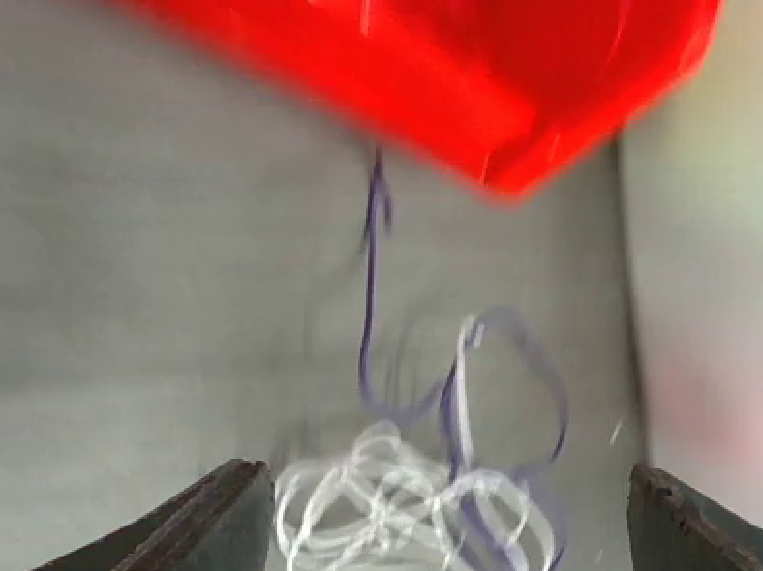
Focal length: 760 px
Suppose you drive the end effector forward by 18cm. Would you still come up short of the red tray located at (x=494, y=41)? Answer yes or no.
no
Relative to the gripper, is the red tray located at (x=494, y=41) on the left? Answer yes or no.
no
